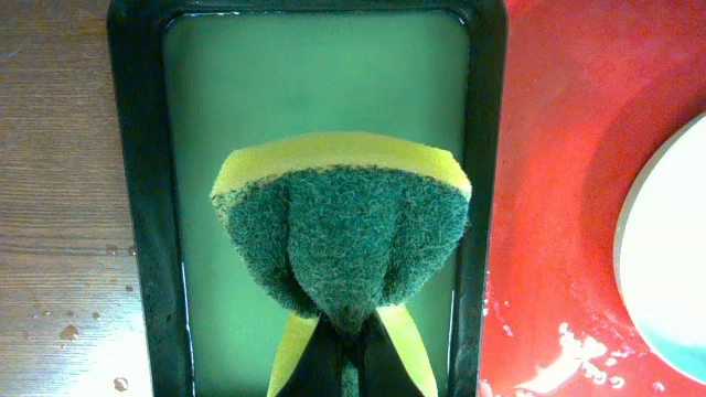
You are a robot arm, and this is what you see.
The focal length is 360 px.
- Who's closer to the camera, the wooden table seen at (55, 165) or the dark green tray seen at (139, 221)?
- That would be the dark green tray.
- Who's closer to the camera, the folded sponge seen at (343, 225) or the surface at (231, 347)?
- That would be the folded sponge seen at (343, 225).
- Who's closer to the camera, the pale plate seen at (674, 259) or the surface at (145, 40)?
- That would be the surface at (145, 40).
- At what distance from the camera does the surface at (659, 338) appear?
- Somewhere near 226 millimeters.
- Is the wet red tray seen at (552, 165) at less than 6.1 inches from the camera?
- No
